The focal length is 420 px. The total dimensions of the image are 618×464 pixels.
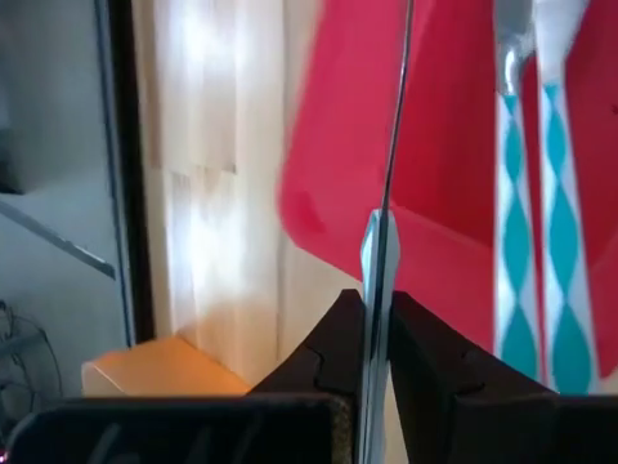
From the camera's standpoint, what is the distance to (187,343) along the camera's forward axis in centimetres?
34.4

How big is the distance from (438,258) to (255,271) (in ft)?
0.42

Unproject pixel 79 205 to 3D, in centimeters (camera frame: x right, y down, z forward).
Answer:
(-110.6, -12.7, 208.5)

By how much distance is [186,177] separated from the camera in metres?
0.30

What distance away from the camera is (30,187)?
2340 mm

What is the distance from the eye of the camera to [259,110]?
9.70 inches

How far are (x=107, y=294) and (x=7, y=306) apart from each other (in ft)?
4.36

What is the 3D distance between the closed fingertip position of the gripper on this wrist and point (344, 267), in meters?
0.05

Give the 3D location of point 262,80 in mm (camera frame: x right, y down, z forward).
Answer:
(-26, -86, 241)

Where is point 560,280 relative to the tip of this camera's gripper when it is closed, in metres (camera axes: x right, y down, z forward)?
(0.054, -0.006, 0.005)

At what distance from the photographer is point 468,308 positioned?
19.8 centimetres

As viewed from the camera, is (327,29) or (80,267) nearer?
(327,29)

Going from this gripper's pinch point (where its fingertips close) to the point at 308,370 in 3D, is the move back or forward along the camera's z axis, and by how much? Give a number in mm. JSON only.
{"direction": "back", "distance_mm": 44}

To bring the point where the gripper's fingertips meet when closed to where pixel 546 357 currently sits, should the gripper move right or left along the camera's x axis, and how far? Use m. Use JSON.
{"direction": "right", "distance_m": 0.050}

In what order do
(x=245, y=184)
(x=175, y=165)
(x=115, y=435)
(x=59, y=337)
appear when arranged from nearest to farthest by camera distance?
1. (x=115, y=435)
2. (x=245, y=184)
3. (x=175, y=165)
4. (x=59, y=337)

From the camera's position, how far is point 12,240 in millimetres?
2637

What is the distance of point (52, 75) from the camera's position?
1.96 meters

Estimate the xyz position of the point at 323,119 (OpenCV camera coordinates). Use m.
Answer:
(0.006, -0.045, 0.166)

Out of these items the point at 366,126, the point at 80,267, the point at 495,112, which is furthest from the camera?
the point at 80,267

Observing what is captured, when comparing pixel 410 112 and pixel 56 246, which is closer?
pixel 410 112

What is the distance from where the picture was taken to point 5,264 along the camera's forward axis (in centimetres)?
277.7

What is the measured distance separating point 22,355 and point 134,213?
3.29 m

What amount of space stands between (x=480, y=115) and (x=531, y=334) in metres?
0.10

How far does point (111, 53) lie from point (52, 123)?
210.6 centimetres

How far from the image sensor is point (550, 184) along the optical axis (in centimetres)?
11.9

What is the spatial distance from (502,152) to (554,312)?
5.2cm
